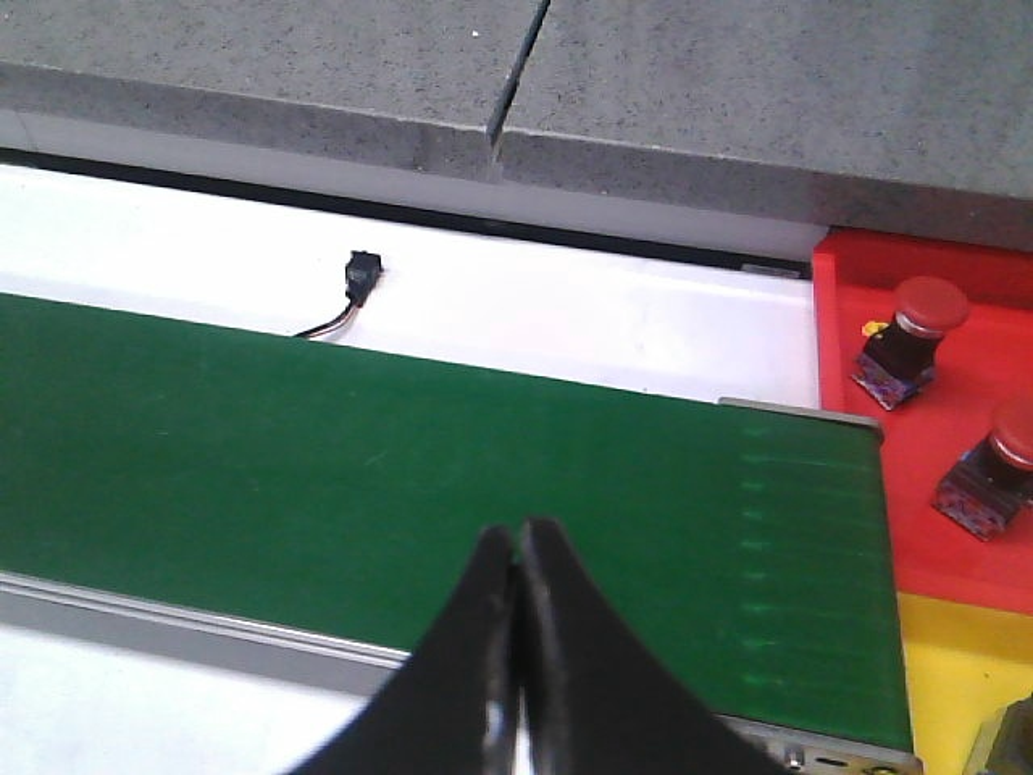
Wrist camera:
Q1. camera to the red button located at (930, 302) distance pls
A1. 429 millimetres

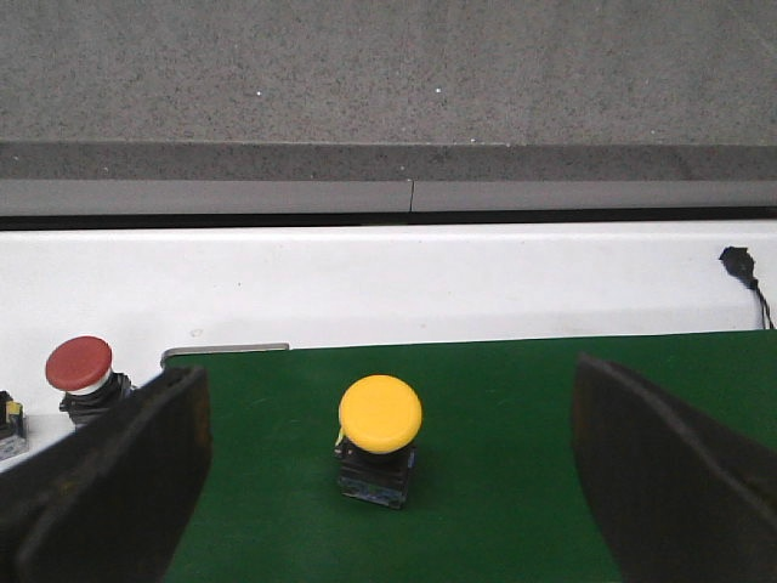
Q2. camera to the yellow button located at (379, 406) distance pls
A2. 267 millimetres

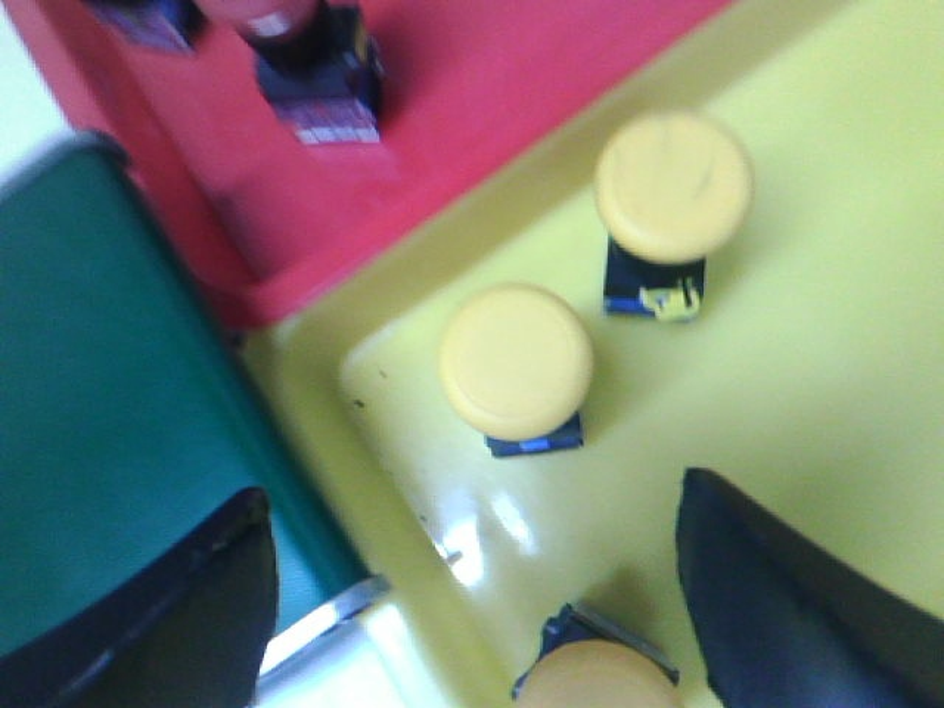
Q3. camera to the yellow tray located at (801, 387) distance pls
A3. 236 millimetres

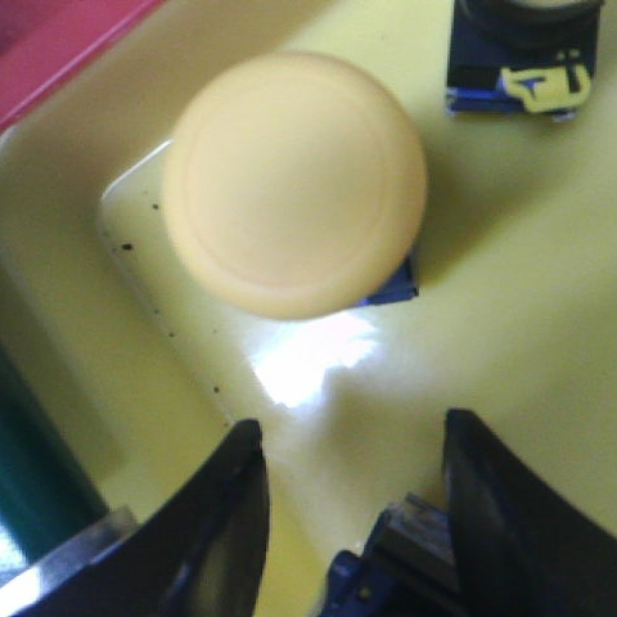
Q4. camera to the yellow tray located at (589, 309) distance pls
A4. 156 millimetres

